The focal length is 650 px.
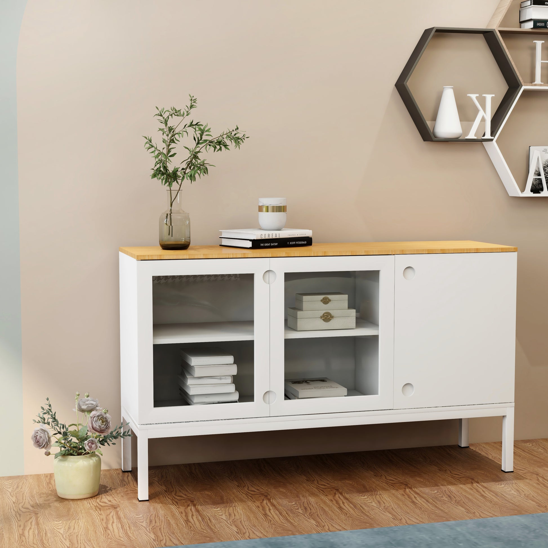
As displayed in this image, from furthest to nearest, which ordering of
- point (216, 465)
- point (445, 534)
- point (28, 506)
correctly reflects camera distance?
point (216, 465) → point (28, 506) → point (445, 534)

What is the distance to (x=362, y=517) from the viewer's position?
224 cm

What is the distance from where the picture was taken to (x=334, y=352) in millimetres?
2541

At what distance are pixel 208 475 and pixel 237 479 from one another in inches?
5.1

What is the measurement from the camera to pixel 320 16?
2787 mm

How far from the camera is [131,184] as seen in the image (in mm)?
2680

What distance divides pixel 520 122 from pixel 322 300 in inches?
55.2

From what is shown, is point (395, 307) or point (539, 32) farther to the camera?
point (539, 32)

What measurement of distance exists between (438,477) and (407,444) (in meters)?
0.40

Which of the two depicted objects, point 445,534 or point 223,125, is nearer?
point 445,534

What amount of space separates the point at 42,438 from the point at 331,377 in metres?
1.11

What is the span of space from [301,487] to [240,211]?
3.81 feet

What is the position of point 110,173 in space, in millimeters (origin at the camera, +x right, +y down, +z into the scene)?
(-671, -413, 2654)

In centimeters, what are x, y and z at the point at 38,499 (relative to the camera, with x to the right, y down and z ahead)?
(-87, 84, 240)

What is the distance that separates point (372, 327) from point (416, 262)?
0.31m

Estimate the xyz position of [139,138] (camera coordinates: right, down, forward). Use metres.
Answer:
(-0.55, -0.56, 2.66)

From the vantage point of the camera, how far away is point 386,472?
8.86ft

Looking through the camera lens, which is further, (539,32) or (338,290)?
(539,32)

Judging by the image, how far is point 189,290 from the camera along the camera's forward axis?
2.40 m

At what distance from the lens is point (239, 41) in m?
2.72

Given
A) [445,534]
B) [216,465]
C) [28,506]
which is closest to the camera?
[445,534]

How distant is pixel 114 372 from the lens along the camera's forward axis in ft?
8.94

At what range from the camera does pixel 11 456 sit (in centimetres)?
264
